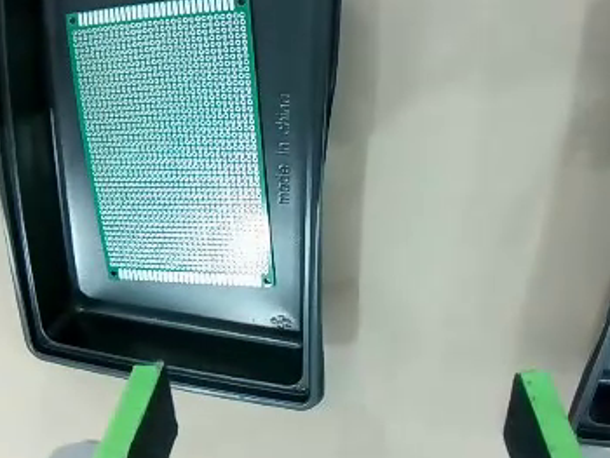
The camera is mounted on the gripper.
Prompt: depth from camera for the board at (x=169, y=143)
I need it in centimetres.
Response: approx. 24.6 centimetres

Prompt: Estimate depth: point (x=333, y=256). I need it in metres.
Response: approx. 0.251 metres

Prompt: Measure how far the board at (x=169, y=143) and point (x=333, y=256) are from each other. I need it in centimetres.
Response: approx. 8.1 centimetres

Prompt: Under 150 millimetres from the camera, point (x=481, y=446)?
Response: no

